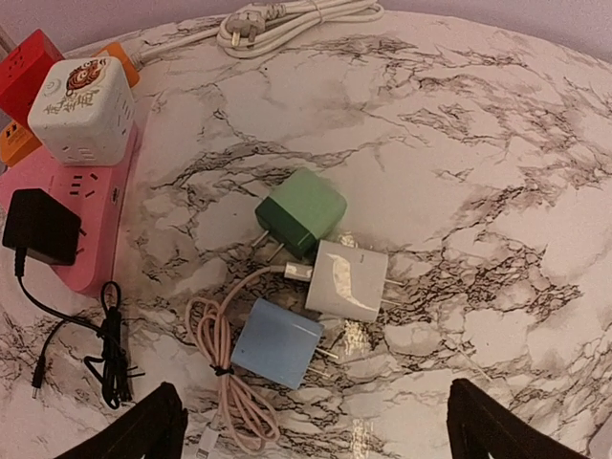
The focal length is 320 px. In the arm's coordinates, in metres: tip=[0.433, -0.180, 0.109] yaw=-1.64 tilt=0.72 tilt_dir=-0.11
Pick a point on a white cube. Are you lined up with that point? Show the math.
White cube: at (81, 114)
Spot straight below the gripper: (310, 368)
Gap right in the image ~ -0.134 m
Gap up in the image ~ 0.135 m
Image right, in the arm's axes = (cos(yaw), sin(yaw)) = (cos(-1.64), sin(-1.64)) = (-0.069, -0.998)
Image up, in the arm's axes = (-sin(yaw), cos(yaw)) = (0.998, -0.069)
Move = gap right * image right + gap up * image up = -0.134 * (-0.069, -0.998) + 0.135 * (0.998, -0.069) = (0.144, 0.124) m
Goal = tip + move = (0.433, -0.180) + (0.144, 0.124) = (0.577, -0.056) m
Distance to move = sqrt(0.144**2 + 0.124**2) = 0.190 m
Lined up (within 0.02 m)? 0.190 >= 0.02, so no
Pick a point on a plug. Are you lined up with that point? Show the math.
Plug: at (302, 209)
Spot straight below the gripper: (310, 368)
Gap right in the image ~ -0.005 m
Gap up in the image ~ 0.095 m
Image right, in the arm's axes = (cos(yaw), sin(yaw)) = (cos(-1.64), sin(-1.64)) = (-0.069, -0.998)
Image up, in the arm's axes = (-sin(yaw), cos(yaw)) = (0.998, -0.069)
Move = gap right * image right + gap up * image up = -0.005 * (-0.069, -0.998) + 0.095 * (0.998, -0.069) = (0.095, -0.002) m
Goal = tip + move = (0.433, -0.180) + (0.095, -0.002) = (0.528, -0.182) m
Distance to move = sqrt(0.095**2 + (-0.002)**2) = 0.095 m
Lined up (within 0.02 m)? 0.095 >= 0.02, so no
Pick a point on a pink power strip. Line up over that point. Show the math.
Pink power strip: at (92, 191)
Spot straight below the gripper: (310, 368)
Gap right in the image ~ -0.154 m
Gap up in the image ~ 0.111 m
Image right, in the arm's axes = (cos(yaw), sin(yaw)) = (cos(-1.64), sin(-1.64)) = (-0.069, -0.998)
Image up, in the arm's axes = (-sin(yaw), cos(yaw)) = (0.998, -0.069)
Move = gap right * image right + gap up * image up = -0.154 * (-0.069, -0.998) + 0.111 * (0.998, -0.069) = (0.121, 0.146) m
Goal = tip + move = (0.433, -0.180) + (0.121, 0.146) = (0.554, -0.034) m
Distance to move = sqrt(0.121**2 + 0.146**2) = 0.190 m
Lined up already (within 0.02 m)? 0.190 >= 0.02, so no
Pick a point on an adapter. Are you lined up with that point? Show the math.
Adapter: at (41, 227)
Spot straight below the gripper: (310, 368)
Gap right in the image ~ -0.154 m
Gap up in the image ~ 0.071 m
Image right, in the arm's axes = (cos(yaw), sin(yaw)) = (cos(-1.64), sin(-1.64)) = (-0.069, -0.998)
Image up, in the arm's axes = (-sin(yaw), cos(yaw)) = (0.998, -0.069)
Move = gap right * image right + gap up * image up = -0.154 * (-0.069, -0.998) + 0.071 * (0.998, -0.069) = (0.081, 0.149) m
Goal = tip + move = (0.433, -0.180) + (0.081, 0.149) = (0.514, -0.031) m
Distance to move = sqrt(0.081**2 + 0.149**2) = 0.170 m
Lined up (within 0.02 m)? 0.170 >= 0.02, so no
